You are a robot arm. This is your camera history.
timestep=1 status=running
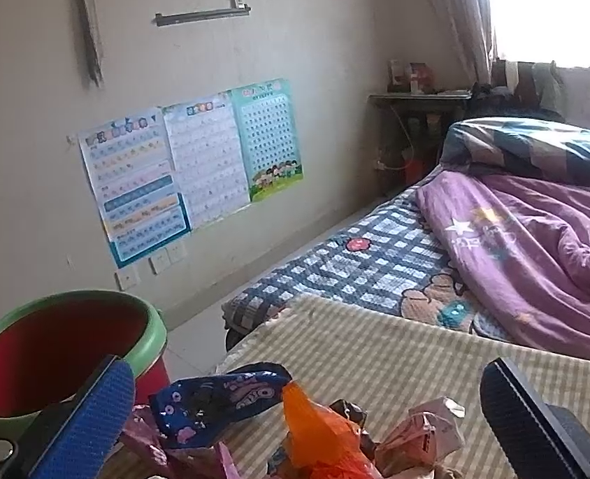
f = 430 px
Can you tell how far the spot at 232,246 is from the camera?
2.12 metres.
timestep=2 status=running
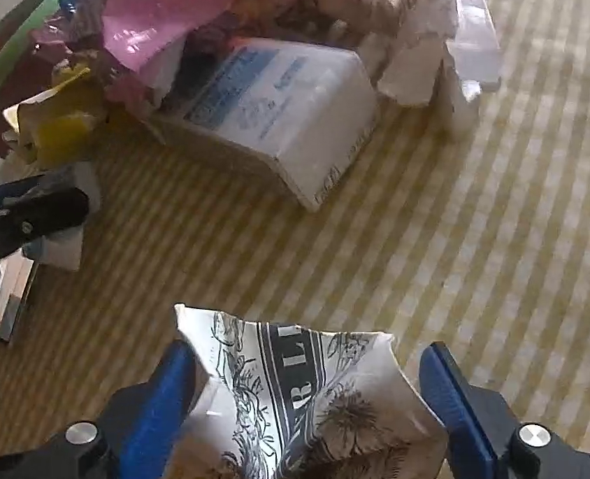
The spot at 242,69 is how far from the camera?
0.16 metres.
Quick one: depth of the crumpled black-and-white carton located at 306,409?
0.11 metres.
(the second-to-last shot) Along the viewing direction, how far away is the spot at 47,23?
1.24 metres.
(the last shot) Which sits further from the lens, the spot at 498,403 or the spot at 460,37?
The spot at 460,37.
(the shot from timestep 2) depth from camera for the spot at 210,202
0.19 metres.
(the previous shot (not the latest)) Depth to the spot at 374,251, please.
1.28 metres.
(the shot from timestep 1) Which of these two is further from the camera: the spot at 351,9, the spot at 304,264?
The spot at 351,9.
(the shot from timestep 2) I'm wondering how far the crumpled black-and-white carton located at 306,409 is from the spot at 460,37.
0.13 metres.
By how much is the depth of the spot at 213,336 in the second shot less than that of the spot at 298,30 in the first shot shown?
2.06 metres.
